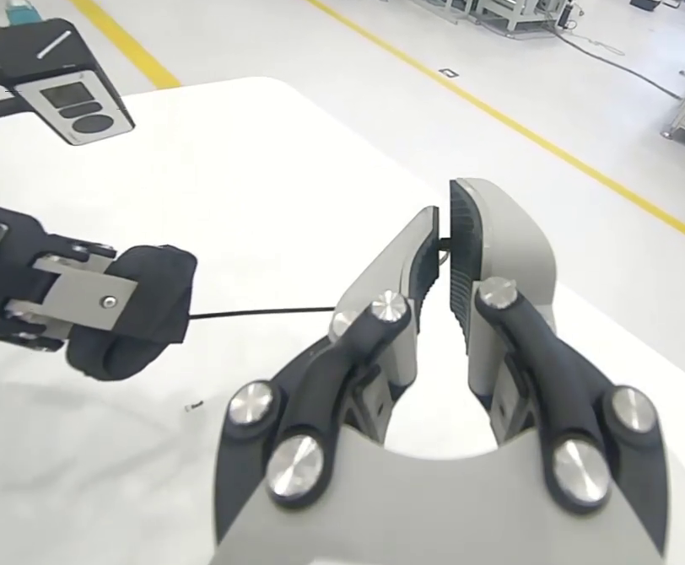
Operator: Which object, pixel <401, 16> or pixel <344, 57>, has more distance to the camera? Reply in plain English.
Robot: My answer is pixel <401, 16>.
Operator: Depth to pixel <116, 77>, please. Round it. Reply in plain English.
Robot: Roughly 1.8 meters from the viewpoint.
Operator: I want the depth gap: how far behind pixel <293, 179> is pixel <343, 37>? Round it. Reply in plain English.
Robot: About 1.9 meters further away.
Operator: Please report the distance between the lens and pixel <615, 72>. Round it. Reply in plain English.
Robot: 2.9 meters, roughly.
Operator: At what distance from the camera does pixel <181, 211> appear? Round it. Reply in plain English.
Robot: Close to 0.5 meters.
